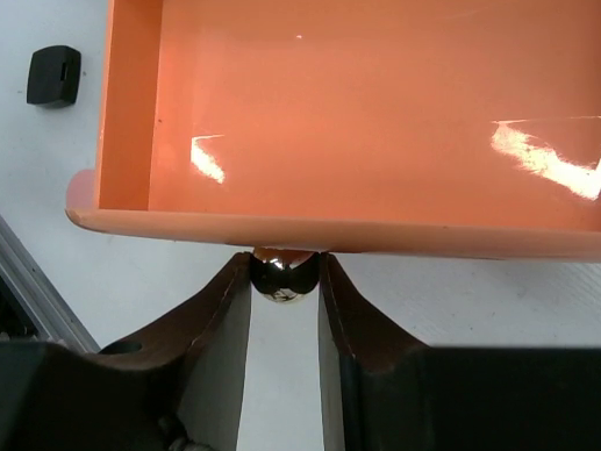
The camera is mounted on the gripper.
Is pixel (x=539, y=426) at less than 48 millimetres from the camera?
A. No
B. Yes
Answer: B. Yes
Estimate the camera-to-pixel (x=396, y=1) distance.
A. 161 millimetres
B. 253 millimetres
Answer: A. 161 millimetres
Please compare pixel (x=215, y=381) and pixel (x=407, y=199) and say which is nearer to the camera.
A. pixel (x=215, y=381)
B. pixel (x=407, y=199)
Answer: A. pixel (x=215, y=381)
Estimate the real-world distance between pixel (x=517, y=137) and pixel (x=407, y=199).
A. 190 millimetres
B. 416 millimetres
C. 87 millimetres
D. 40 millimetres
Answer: D. 40 millimetres
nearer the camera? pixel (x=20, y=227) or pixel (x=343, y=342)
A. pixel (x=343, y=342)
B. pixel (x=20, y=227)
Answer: A. pixel (x=343, y=342)
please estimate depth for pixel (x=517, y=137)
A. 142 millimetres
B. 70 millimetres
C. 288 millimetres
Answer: A. 142 millimetres
